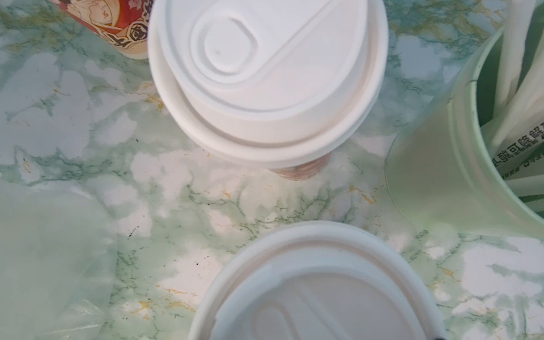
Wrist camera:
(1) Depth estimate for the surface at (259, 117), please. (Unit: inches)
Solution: 4.0 inches.
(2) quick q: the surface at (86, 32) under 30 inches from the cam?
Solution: Yes.
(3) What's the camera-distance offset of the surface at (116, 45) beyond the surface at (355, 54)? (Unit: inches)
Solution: 7.3 inches.
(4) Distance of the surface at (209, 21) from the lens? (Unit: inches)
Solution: 4.3 inches.
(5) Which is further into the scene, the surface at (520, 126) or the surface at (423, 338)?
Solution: The surface at (520, 126).
